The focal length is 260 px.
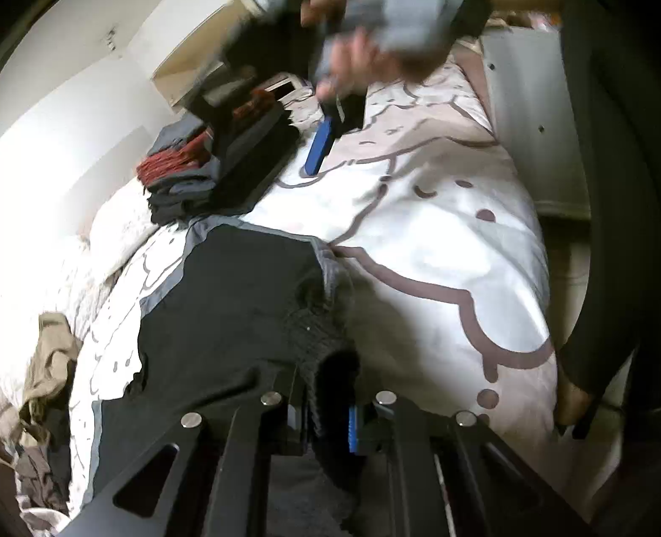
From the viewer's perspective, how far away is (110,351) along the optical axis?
371 millimetres

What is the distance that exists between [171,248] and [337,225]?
16.46 inches

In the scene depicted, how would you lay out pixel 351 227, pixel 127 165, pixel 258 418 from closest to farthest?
1. pixel 258 418
2. pixel 351 227
3. pixel 127 165

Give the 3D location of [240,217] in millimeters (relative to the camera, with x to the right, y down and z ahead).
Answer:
(-130, -75, 356)

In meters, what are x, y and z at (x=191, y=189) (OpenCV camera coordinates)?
(-0.202, -0.118, 0.330)

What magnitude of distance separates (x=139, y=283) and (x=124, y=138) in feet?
3.339

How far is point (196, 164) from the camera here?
1.047 ft

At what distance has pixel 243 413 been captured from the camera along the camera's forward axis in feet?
0.237

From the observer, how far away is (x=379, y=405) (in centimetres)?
7.7

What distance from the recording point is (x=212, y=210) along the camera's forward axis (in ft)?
1.165

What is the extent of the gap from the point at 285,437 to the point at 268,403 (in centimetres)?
1.4

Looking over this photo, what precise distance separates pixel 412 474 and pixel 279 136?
47.4 cm

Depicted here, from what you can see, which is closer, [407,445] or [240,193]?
[407,445]

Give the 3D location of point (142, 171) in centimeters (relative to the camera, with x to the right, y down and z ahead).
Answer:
(-34.1, -18.3, 35.9)

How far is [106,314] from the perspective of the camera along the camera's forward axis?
1.609 ft

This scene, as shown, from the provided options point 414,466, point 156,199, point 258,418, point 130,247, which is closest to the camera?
point 414,466

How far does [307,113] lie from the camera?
22.35 inches

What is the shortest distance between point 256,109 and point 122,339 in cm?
49.8

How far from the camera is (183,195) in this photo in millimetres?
344

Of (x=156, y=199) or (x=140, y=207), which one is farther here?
(x=140, y=207)

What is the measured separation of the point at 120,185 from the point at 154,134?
44.4 centimetres

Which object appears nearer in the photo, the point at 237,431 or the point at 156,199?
the point at 237,431

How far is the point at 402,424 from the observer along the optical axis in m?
0.066
